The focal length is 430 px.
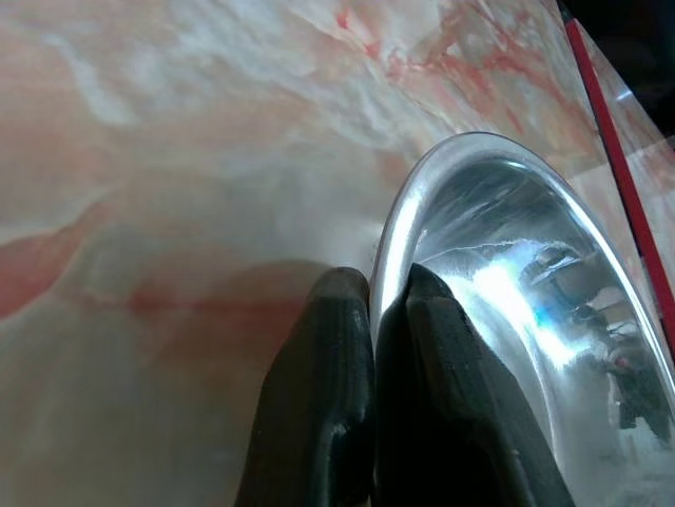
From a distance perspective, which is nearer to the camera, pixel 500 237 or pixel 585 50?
pixel 500 237

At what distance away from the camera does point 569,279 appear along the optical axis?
0.555ft

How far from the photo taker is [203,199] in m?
0.130

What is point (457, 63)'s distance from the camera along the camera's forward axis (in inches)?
11.66

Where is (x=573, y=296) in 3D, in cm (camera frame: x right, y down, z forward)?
(9.3, 1.7, 17.1)

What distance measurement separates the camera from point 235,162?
0.143 m

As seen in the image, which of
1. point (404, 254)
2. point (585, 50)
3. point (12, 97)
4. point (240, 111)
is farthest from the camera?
point (585, 50)

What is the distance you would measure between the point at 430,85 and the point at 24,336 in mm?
237

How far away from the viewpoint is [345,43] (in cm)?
21.2

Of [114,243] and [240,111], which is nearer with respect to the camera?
[114,243]

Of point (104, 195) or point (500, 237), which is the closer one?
point (104, 195)

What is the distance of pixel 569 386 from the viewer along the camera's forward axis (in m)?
0.175

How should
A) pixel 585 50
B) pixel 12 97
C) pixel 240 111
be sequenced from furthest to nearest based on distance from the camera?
pixel 585 50 > pixel 240 111 > pixel 12 97

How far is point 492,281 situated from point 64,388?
14.2 cm

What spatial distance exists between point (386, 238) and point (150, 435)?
6.9cm

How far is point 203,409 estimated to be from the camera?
0.349 feet

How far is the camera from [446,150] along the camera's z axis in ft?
0.392

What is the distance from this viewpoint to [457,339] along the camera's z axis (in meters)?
0.066

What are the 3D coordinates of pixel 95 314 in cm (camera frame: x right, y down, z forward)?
(-5.8, 1.4, 10.1)

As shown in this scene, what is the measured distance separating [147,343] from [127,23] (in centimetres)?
10.5

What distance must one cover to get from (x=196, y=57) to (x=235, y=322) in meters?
0.096

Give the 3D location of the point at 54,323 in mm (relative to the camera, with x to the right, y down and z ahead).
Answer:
(-64, 15, 95)

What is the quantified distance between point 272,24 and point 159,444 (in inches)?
6.52
